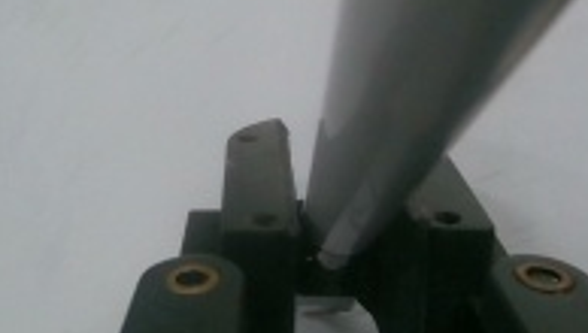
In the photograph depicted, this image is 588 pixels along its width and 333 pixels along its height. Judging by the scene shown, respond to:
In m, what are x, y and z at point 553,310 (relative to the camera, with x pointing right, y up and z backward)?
(0.026, -0.014, -0.067)

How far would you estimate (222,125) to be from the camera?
0.144 metres

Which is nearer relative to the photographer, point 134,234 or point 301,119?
point 301,119

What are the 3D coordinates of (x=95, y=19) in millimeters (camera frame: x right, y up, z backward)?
(-53, 40, -174)

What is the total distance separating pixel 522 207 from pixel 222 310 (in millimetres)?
65

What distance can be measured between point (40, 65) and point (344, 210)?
0.425 feet

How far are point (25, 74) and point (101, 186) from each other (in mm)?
49

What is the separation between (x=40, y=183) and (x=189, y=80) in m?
0.047

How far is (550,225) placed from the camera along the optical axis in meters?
0.110

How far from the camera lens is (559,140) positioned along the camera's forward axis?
0.113 meters

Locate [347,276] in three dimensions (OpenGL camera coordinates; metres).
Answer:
(0.007, -0.016, -0.094)

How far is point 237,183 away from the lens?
0.290 feet

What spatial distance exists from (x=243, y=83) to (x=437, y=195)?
72mm

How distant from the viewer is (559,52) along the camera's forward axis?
118 millimetres

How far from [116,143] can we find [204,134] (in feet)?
0.082

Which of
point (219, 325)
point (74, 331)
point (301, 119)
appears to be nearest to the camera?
point (219, 325)

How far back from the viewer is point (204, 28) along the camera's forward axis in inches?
6.11

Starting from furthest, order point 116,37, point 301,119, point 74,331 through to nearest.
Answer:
point 116,37, point 74,331, point 301,119

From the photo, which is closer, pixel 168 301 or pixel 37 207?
pixel 168 301

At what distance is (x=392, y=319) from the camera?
0.086 meters

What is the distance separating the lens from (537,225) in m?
0.110

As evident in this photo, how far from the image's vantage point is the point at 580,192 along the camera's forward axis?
0.109 metres

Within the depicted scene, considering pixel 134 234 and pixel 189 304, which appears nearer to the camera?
pixel 189 304
